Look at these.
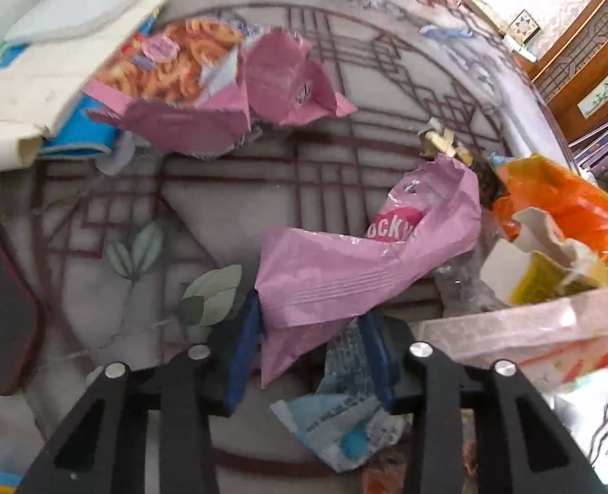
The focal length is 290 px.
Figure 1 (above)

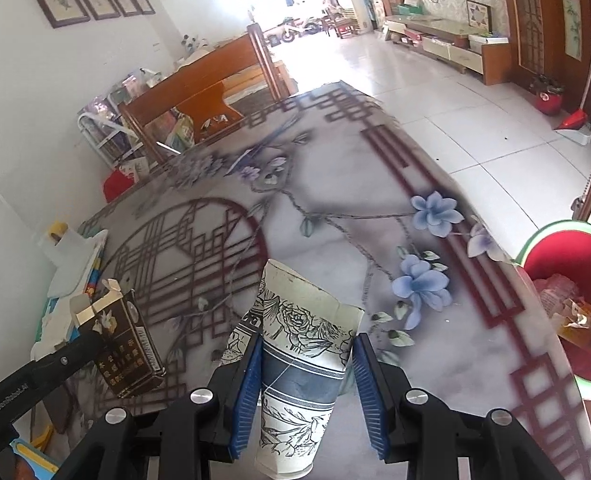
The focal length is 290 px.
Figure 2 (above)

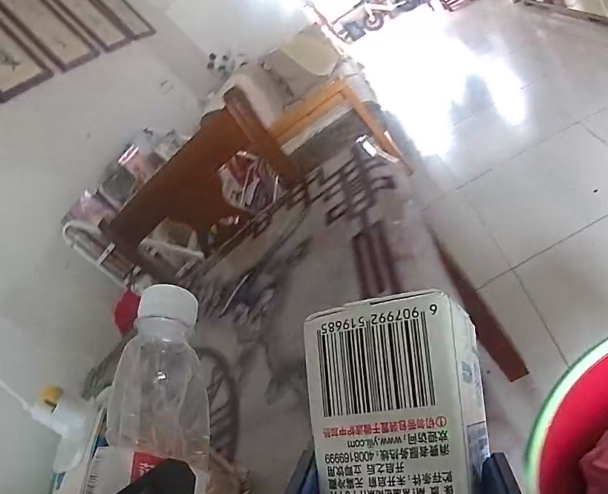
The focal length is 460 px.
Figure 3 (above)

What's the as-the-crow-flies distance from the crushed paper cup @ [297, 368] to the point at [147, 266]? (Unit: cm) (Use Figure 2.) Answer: around 41.4 centimeters
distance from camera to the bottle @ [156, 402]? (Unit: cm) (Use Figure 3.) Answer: around 19.5 centimeters
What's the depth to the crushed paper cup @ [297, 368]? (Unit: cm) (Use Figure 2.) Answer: around 10.2 centimeters
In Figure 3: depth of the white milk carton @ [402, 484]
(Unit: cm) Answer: around 8.9 centimeters
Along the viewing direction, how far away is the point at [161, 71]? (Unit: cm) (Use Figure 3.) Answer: around 267.7 centimeters
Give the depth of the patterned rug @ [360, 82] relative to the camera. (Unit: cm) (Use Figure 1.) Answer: around 22.2 centimeters
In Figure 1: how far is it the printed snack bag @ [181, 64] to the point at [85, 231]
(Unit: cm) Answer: around 11.1 centimeters
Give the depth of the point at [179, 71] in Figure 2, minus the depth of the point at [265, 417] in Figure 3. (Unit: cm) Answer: 16.7 centimeters
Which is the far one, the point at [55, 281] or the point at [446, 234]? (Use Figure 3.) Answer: the point at [446, 234]
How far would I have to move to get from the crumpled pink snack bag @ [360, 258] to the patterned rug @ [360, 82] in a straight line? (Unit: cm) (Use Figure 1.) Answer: around 19.0 centimeters
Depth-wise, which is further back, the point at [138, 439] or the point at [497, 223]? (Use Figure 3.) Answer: the point at [497, 223]
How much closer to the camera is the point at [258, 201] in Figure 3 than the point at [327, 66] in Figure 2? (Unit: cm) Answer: 117.4 centimeters
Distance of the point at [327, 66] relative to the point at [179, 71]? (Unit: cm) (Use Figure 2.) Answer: around 291.8 centimeters
